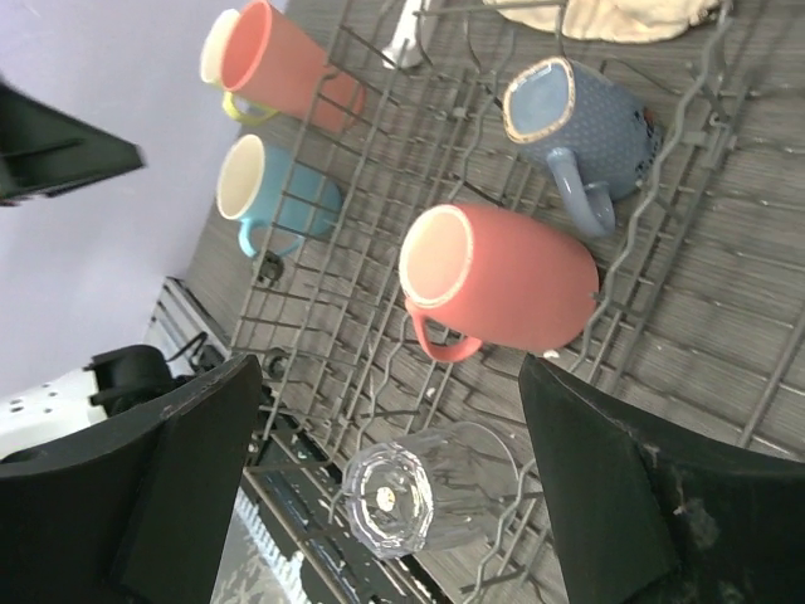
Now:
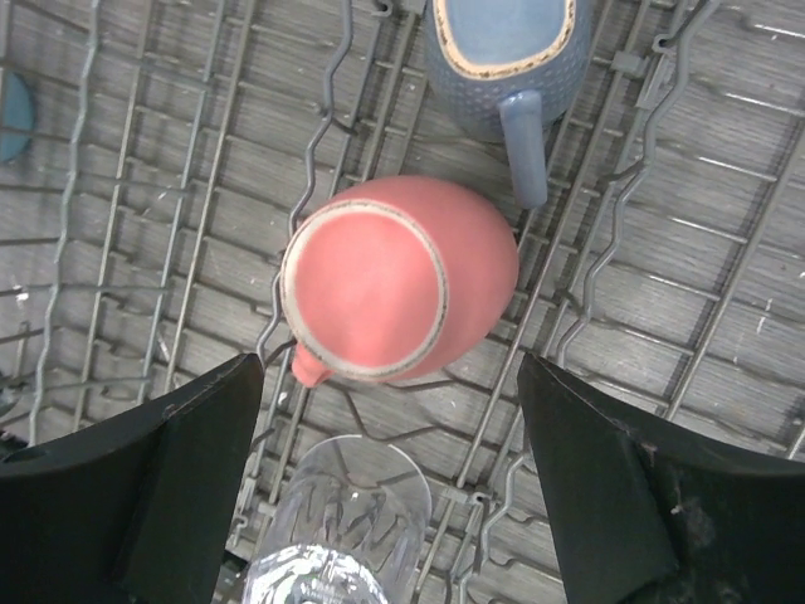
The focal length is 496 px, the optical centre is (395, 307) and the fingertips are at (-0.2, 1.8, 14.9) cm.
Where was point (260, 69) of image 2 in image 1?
[456, 172]
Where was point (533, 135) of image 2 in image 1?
[571, 177]
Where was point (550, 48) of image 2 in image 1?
[561, 119]
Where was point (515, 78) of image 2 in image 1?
[544, 139]
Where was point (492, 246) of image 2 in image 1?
[544, 257]
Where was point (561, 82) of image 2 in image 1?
[589, 143]
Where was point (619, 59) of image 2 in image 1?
[689, 136]
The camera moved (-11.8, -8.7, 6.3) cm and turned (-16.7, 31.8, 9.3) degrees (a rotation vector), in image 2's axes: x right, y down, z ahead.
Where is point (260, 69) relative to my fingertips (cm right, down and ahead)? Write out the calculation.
Same point in image 1: (456, 172)
Lens distortion: small
With the camera's turn undone = (456, 172) rotated by (16.7, -31.8, -9.3) degrees = (107, -18)
Disparity in x = 107 − 260 = -153 px
Pixels from centre = 107 − 395 = -288 px
Depth = (focal length × move right − pixels from centre × move ahead) ÷ disparity = (496 × (-11.8) − (-288) × 6.3) ÷ (-153) = (-5852.8 − (-1814.4)) ÷ (-153) = -4038.4 ÷ (-153) = 26.4 cm
Right of the camera = (x − centre x) × depth ÷ focal length = (260 − 395) × 26.4 ÷ 496 = -7.2 cm
Down from the camera = (y − centre y) × depth ÷ focal length = (69 − 307) × 26.4 ÷ 496 = -12.7 cm
From the fingertips = (right, down, depth) − fingertips = (-7.2, -12.7, 26.4) − (-0.2, 1.8, 14.9) = (-7.0, -14.5, 11.5) cm
Between the fingers? no
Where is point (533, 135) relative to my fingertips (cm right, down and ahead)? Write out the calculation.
Same point in image 1: (571, 177)
Lens distortion: small
With the camera's turn undone = (571, 177) rotated by (16.7, -31.8, -9.3) degrees = (251, 1)
Disparity in x = 251 − 533 = -282 px
Pixels from centre = 251 − 395 = -144 px
Depth = (focal length × move right − pixels from centre × move ahead) ÷ disparity = (496 × (-11.8) − (-144) × 6.3) ÷ (-282) = (-5852.8 − (-907.2)) ÷ (-282) = -4945.6 ÷ (-282) = 17.5 cm
Right of the camera = (x − centre x) × depth ÷ focal length = (533 − 395) × 17.5 ÷ 496 = 4.9 cm
Down from the camera = (y − centre y) × depth ÷ focal length = (135 − 307) × 17.5 ÷ 496 = -6.1 cm
From the fingertips = (right, down, depth) − fingertips = (4.9, -6.1, 17.5) − (-0.2, 1.8, 14.9) = (5.1, -7.9, 2.6) cm
Between the fingers? no
